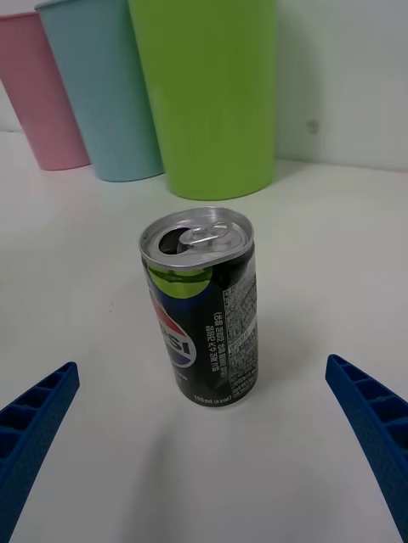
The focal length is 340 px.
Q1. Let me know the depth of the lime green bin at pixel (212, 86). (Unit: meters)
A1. 0.341 meters

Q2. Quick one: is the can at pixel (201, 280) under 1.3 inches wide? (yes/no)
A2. no

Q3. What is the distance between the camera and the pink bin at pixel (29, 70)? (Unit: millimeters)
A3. 497 millimeters

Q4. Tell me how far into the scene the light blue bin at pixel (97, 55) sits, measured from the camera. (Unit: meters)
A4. 0.405 meters

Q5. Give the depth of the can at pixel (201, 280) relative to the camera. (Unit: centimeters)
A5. 13.6 centimeters

